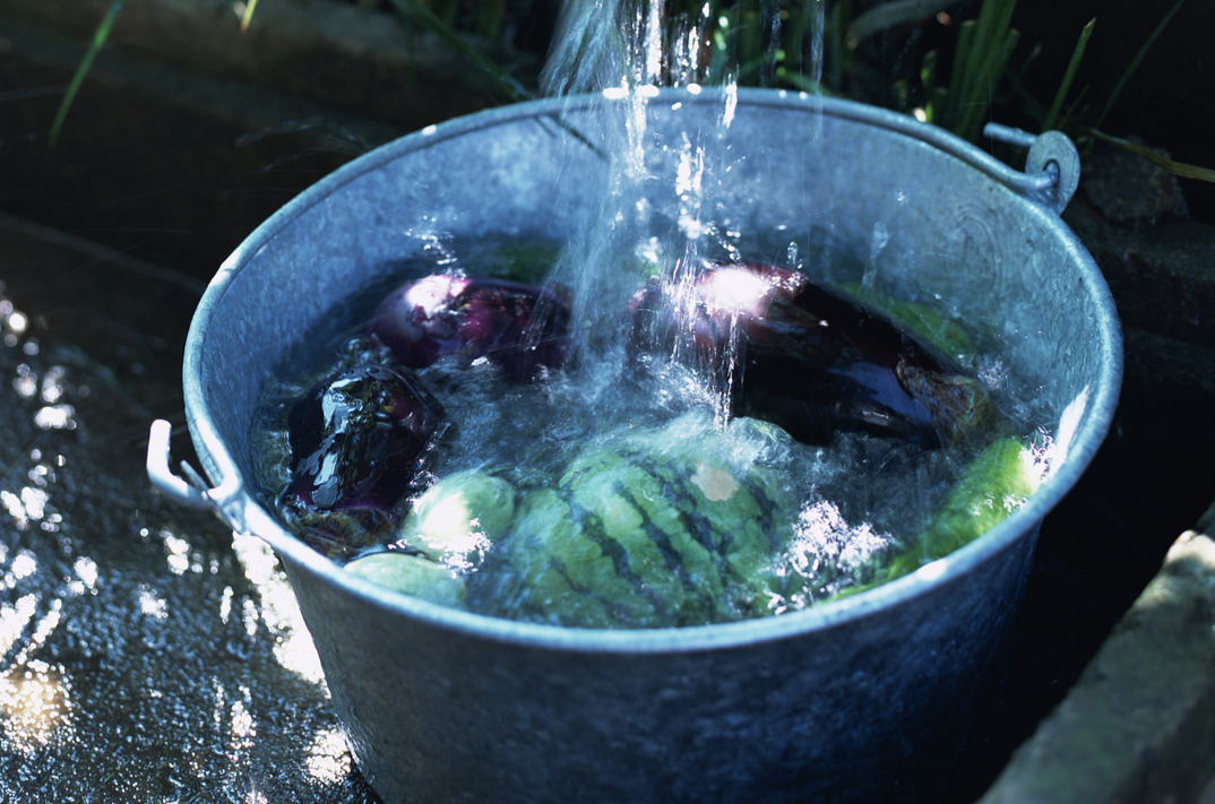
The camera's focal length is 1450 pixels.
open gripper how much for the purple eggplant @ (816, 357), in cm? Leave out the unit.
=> 6.8
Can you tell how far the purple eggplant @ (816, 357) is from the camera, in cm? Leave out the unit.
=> 64.8
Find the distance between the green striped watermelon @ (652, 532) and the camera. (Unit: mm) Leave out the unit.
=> 567
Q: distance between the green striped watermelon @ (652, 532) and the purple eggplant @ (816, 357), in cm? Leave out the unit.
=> 13.1
